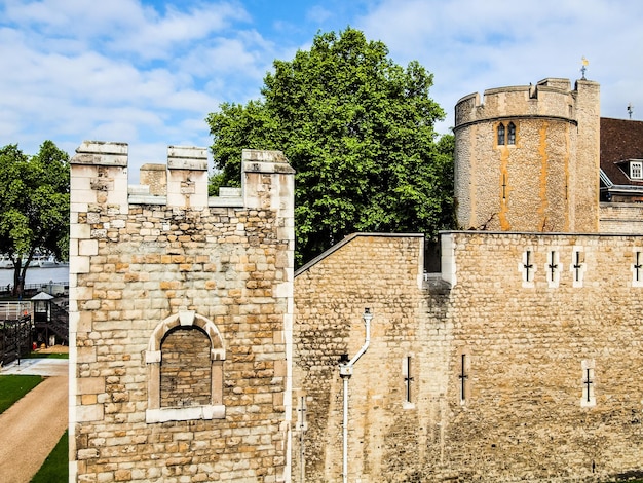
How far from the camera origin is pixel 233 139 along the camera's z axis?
21.2 m

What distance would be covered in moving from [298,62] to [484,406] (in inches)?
596

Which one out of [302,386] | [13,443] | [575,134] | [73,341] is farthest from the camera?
[575,134]

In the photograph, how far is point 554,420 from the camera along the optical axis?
13070 mm

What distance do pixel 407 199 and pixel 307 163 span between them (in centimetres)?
406

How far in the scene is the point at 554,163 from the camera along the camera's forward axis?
16.8m

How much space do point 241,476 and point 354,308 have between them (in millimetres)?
4449

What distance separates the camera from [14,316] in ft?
95.3

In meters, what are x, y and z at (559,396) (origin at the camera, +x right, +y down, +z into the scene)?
(6.01, 3.91, 13.05)

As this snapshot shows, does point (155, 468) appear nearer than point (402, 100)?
Yes

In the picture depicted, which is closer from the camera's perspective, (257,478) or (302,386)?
(257,478)

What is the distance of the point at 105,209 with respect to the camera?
854cm

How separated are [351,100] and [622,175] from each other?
13850 mm

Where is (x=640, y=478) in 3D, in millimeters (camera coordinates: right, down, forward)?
(8396, 6233, 13602)

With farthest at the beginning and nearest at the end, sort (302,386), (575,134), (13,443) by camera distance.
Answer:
(575,134) → (13,443) → (302,386)

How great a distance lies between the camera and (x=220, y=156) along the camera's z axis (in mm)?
21359

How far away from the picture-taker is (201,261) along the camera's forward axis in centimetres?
891

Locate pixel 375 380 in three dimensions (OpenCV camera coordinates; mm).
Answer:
(1254, 3237, 12016)

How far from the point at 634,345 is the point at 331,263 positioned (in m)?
8.50

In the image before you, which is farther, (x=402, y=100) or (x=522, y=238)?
(x=402, y=100)

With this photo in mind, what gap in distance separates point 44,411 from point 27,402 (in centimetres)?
144

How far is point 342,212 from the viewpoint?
18781 millimetres

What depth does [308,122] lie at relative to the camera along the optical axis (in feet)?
62.8
